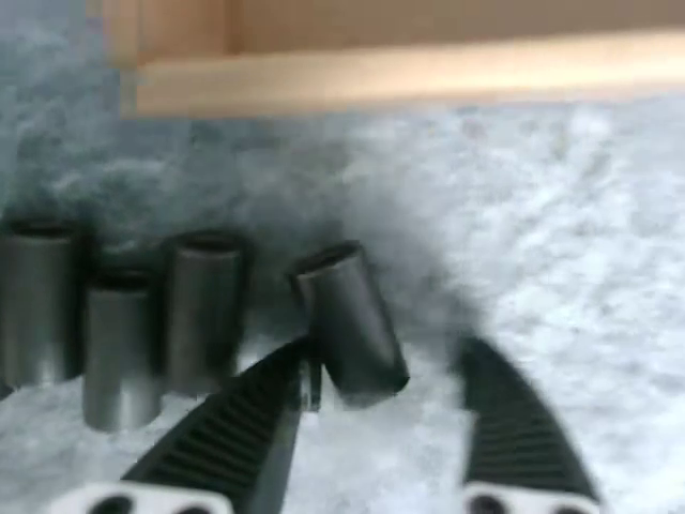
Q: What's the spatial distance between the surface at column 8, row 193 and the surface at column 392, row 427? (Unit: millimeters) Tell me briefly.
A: I get 90mm.
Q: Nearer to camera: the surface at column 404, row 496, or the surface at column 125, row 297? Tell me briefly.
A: the surface at column 125, row 297
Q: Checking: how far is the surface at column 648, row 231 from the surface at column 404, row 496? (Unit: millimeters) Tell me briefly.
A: Looks like 76mm.
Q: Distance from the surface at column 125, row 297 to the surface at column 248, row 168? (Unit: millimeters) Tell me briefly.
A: approx 32mm
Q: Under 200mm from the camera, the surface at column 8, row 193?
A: yep
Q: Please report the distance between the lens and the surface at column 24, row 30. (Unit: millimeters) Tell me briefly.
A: Its depth is about 83mm.
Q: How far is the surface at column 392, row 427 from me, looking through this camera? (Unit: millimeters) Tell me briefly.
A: I'd estimate 105mm.
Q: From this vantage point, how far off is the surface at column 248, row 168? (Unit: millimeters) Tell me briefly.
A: Roughly 89mm.
